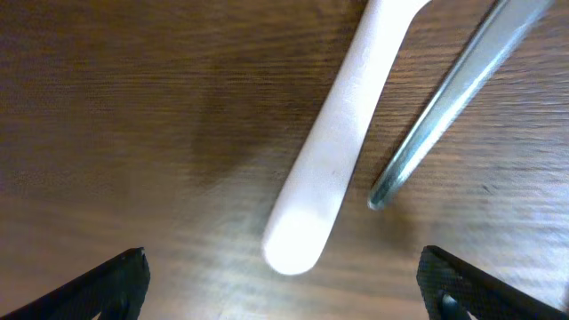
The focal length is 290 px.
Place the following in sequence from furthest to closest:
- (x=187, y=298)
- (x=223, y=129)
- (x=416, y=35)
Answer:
(x=187, y=298), (x=223, y=129), (x=416, y=35)

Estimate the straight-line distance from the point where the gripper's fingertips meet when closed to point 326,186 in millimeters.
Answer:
30

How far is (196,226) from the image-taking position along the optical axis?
120mm

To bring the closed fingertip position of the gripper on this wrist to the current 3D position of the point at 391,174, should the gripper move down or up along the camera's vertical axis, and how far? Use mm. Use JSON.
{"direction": "up", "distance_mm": 29}

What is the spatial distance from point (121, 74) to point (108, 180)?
0.046 metres

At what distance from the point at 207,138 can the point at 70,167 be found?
68 mm

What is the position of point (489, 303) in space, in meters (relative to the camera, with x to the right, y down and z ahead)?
(0.046, 0.032, 0.064)

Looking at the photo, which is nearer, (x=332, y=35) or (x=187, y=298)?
(x=332, y=35)

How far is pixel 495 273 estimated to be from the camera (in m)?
0.099

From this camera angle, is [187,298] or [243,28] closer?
[243,28]

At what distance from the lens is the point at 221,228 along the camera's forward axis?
0.384ft

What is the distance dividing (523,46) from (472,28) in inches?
0.54

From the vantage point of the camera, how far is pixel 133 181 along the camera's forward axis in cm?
11.8

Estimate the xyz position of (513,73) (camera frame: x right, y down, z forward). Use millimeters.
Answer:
(62, -24, 78)

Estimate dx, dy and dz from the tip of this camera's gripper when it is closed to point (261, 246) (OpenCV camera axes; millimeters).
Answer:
(-9, 1, 21)

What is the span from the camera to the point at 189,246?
124 millimetres

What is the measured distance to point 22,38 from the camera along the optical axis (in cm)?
10.6

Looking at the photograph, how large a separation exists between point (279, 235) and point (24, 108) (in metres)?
0.116

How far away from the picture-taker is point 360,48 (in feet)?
0.270

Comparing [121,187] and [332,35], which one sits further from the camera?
[121,187]

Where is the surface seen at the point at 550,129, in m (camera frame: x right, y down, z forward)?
(0.075, -0.009, 0.080)

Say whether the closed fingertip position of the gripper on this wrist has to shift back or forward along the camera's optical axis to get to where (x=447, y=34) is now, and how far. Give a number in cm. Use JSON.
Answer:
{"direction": "back", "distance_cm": 1.8}

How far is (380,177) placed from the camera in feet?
0.314

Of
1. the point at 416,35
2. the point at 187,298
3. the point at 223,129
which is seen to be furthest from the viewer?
the point at 187,298

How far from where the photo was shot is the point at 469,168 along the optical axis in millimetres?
89

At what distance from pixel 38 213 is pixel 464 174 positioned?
0.600 ft

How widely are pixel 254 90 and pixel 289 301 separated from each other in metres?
0.090
